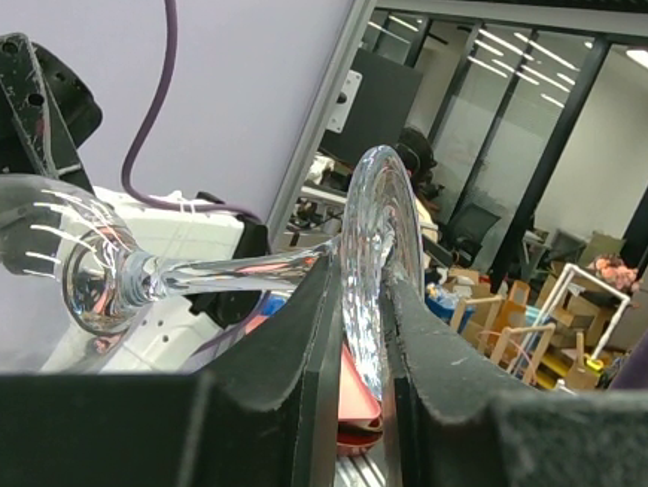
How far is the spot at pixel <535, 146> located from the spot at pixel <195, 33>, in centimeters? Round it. 474
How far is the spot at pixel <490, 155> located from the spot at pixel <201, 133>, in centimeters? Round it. 488
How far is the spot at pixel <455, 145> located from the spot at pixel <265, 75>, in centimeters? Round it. 503
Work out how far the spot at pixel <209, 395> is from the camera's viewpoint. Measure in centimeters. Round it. 4
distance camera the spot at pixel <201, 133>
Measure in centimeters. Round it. 82
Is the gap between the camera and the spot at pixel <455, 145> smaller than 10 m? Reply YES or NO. YES
